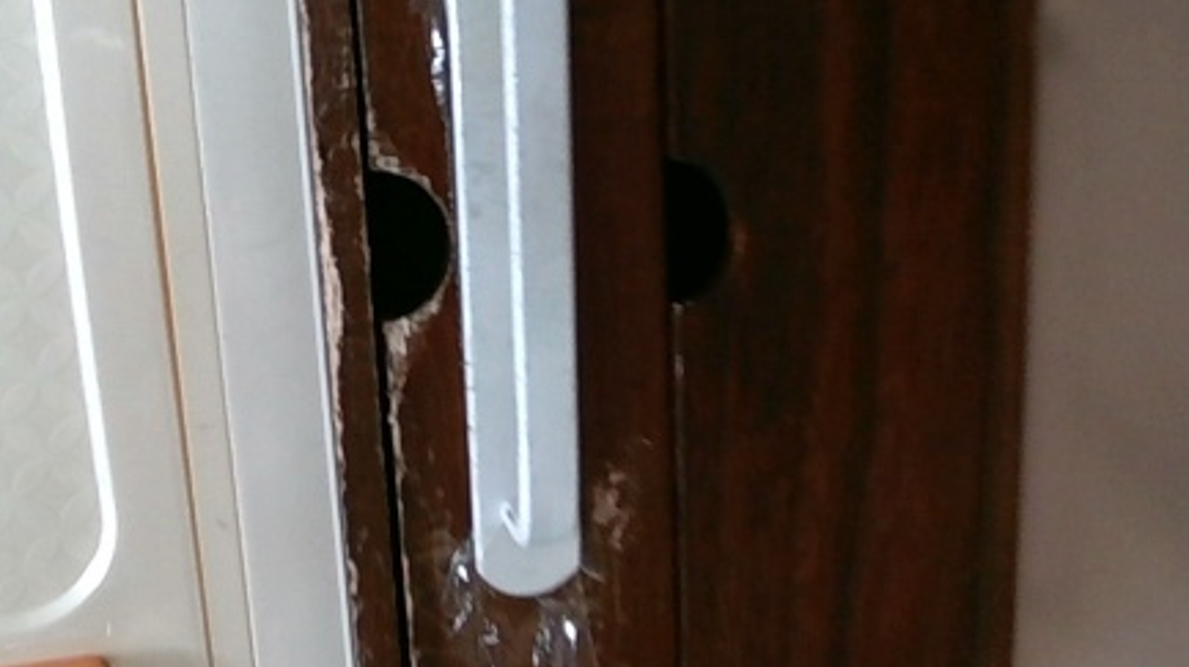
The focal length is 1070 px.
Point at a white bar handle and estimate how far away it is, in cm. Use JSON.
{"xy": [517, 207], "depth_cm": 27.1}
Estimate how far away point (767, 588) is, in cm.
32.8
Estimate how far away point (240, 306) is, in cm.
28.7
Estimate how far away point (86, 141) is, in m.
0.273
